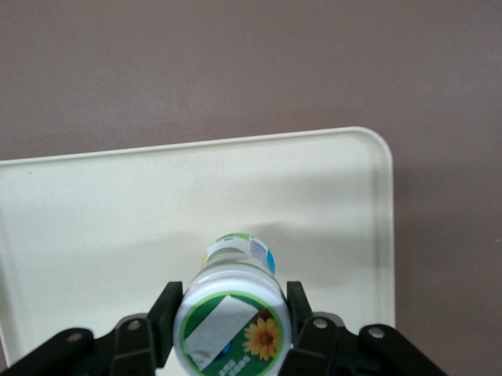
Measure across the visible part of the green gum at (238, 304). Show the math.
Actual span: about 4.6 cm
Opposite edges: (180, 304), (285, 304)
Apparent span = 285 - 180 = 105 px
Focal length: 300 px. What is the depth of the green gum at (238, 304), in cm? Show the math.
Distance = focal length * actual span / apparent span = 300 * 4.6 / 105 = 13.1 cm
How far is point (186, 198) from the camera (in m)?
0.282
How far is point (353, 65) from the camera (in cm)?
26.2
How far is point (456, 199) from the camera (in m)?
0.279
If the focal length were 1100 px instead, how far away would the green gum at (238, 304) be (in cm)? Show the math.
Distance = focal length * actual span / apparent span = 1100 * 4.6 / 105 = 48.2 cm
